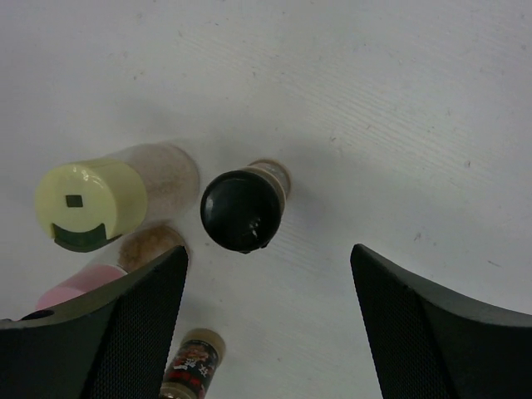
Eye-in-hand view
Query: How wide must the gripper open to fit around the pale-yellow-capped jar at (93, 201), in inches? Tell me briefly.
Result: The width across the pale-yellow-capped jar at (93, 201) works out to 1.8 inches.
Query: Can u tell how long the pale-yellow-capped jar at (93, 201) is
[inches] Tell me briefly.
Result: Taking its longest dimension, the pale-yellow-capped jar at (93, 201) measures about 4.4 inches.
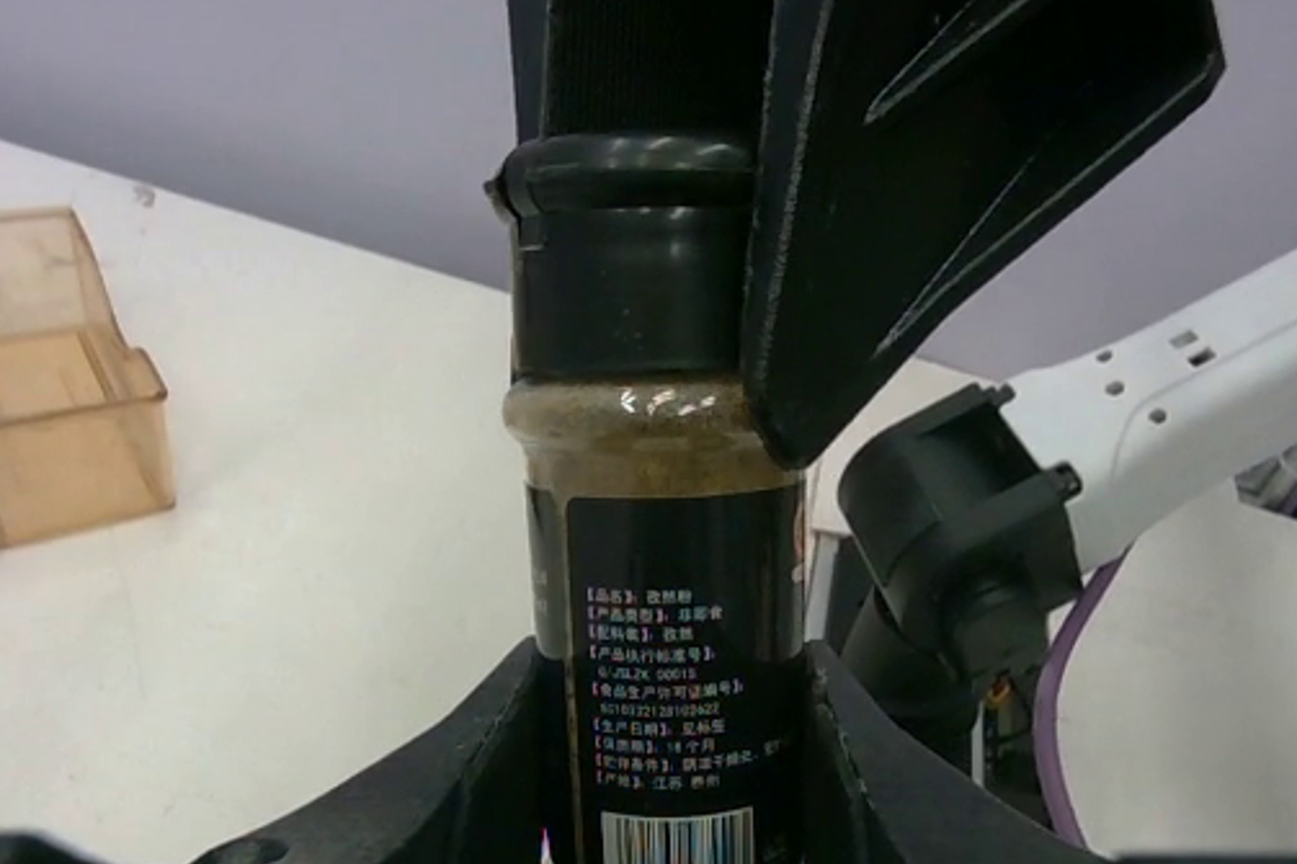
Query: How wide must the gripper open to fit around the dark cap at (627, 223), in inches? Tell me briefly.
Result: The width across the dark cap at (627, 223) works out to 1.1 inches.
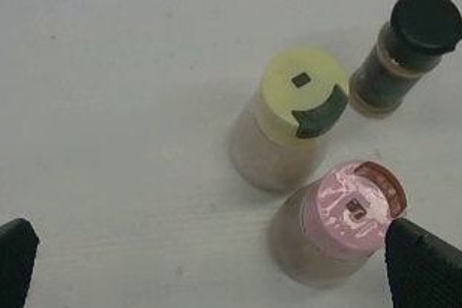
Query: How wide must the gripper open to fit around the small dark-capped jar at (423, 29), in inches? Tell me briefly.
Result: The width across the small dark-capped jar at (423, 29) works out to 1.4 inches.
